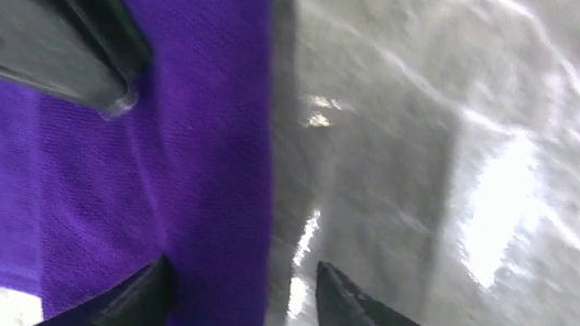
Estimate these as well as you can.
[INFO] end effector tip to the purple towel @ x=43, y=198 distance: 7.8 cm.
